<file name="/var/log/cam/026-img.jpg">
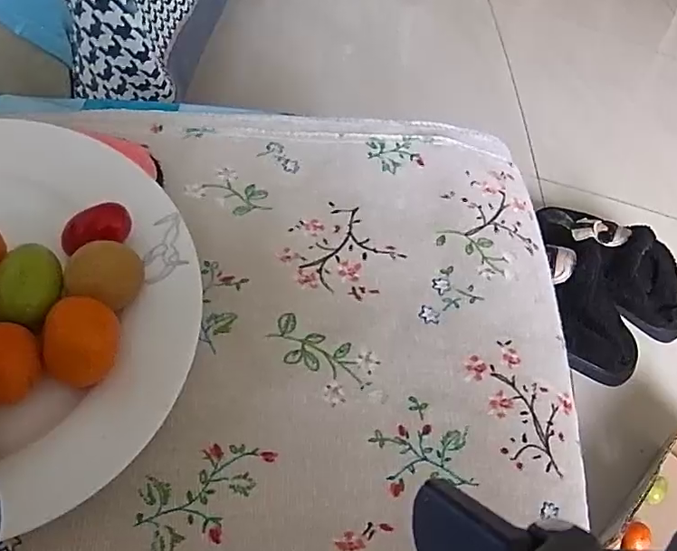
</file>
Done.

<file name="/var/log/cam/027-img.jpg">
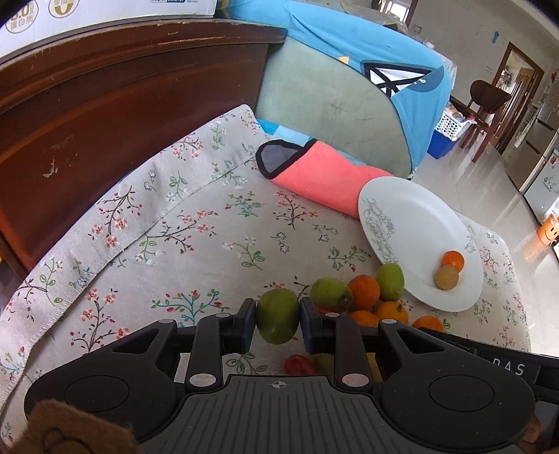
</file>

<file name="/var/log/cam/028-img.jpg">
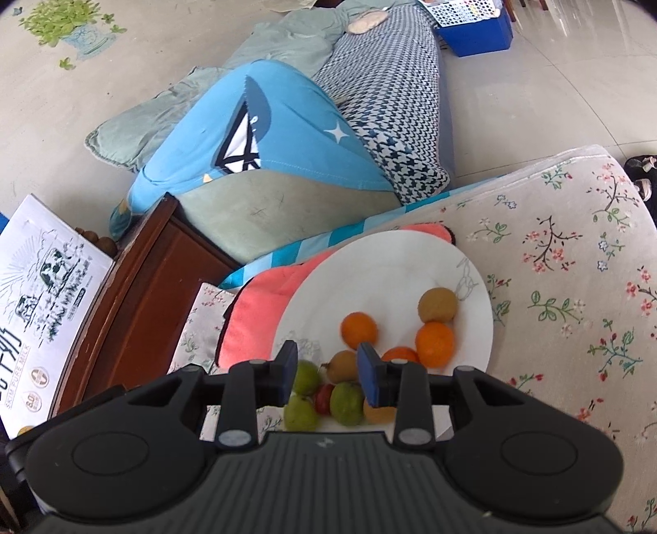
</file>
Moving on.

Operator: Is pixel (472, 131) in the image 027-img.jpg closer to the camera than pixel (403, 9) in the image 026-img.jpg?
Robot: No.
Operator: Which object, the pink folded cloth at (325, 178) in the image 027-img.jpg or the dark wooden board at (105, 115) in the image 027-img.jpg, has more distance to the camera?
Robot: The pink folded cloth.
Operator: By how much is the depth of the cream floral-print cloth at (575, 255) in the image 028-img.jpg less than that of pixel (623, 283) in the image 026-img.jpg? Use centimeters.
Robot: 55.1 centimeters.
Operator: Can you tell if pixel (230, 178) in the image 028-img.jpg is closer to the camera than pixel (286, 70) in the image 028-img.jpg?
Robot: No.
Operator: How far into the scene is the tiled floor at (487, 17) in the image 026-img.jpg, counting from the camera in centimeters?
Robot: 126.9 centimeters.
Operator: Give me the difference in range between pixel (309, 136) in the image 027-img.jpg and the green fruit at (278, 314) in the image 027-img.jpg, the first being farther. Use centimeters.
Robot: 30.6 centimeters.
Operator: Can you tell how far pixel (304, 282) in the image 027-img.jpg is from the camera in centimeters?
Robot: 22.5 centimeters.
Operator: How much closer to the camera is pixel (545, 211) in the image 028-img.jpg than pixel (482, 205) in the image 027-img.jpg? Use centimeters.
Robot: 108.8 centimeters.
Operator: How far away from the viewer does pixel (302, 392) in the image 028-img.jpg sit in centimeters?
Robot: 23.6 centimeters.
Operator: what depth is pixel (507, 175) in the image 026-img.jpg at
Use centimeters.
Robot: 37.8 centimeters.
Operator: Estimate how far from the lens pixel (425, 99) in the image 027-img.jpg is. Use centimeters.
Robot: 32.4 centimeters.
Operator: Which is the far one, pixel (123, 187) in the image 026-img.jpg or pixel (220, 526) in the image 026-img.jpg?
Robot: Pixel (123, 187) in the image 026-img.jpg.
